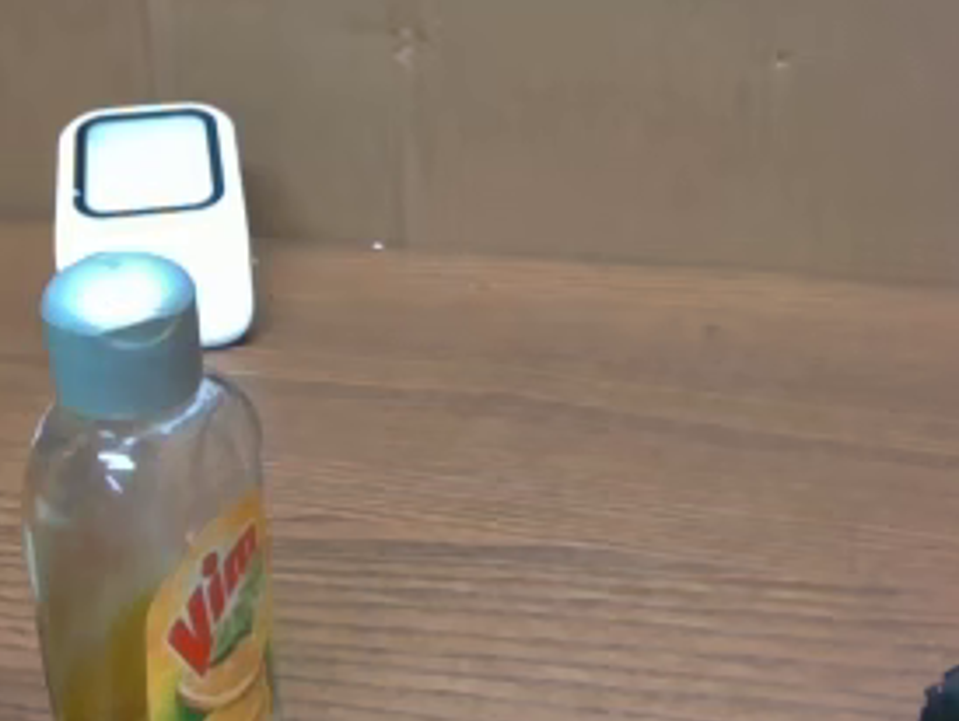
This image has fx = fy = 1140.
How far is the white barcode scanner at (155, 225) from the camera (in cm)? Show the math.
Physical size ≈ 8.9 cm
Edge pixels: (57, 225), (246, 225)
Size in the image = 246 - 57 = 189 px
Depth = focal length * physical size / size in the image = 1140 * 8.9 / 189 = 53.7 cm
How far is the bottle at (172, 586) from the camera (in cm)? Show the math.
Physical size ≈ 5.1 cm
Edge pixels: (35, 601), (268, 577)
Size in the image = sqrt((268 - 35)^2 + (601 - 577)^2) = 234 px
Depth = focal length * physical size / size in the image = 1140 * 5.1 / 234 = 24.8 cm
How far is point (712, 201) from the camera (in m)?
0.60
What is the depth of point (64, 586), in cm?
24.4
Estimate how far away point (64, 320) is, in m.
0.22
